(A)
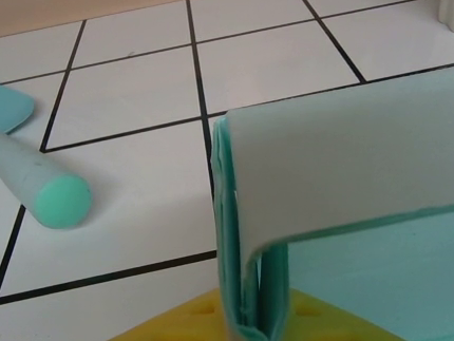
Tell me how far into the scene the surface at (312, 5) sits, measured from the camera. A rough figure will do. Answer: About 340mm
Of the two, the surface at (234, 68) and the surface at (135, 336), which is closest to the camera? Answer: The surface at (135, 336)
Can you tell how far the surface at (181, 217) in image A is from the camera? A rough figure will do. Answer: About 197mm
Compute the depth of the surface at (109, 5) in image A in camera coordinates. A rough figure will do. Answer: About 421mm
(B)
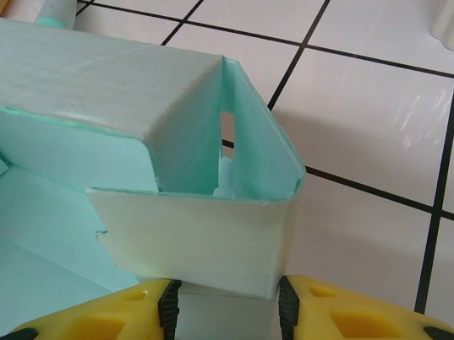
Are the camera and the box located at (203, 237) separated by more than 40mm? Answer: Yes
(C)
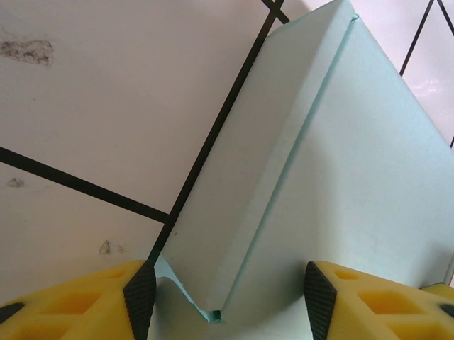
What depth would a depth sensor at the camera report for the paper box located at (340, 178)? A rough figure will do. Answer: About 99mm
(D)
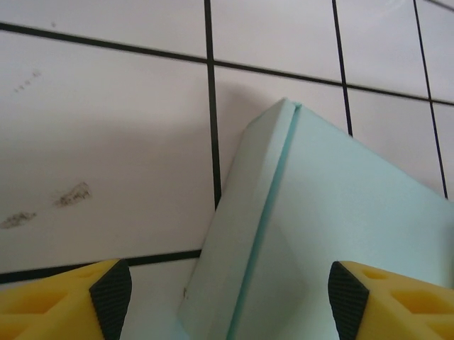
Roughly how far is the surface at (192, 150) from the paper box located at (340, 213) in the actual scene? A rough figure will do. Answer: About 75mm
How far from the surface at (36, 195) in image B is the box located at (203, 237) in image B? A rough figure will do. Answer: About 156mm
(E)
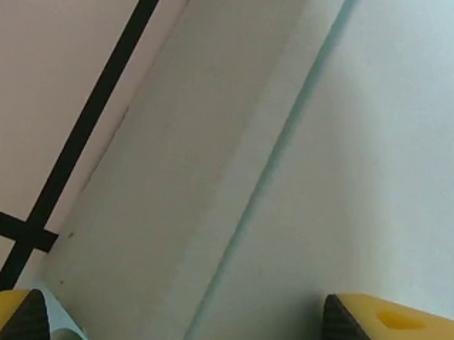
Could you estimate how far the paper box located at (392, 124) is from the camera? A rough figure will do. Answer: About 102mm
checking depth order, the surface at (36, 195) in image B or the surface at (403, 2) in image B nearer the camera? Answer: The surface at (36, 195) in image B
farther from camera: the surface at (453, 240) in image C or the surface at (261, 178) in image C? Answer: The surface at (453, 240) in image C
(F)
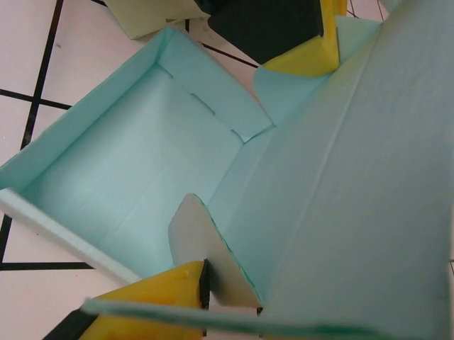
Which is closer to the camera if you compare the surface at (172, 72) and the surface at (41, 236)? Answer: The surface at (41, 236)
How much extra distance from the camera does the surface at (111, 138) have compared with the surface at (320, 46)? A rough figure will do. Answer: About 64mm
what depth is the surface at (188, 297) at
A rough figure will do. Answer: About 67mm
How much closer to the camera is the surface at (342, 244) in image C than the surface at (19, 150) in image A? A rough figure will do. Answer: 113mm
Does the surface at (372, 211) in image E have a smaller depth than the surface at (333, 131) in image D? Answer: Yes
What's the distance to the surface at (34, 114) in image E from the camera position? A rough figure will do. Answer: About 102mm
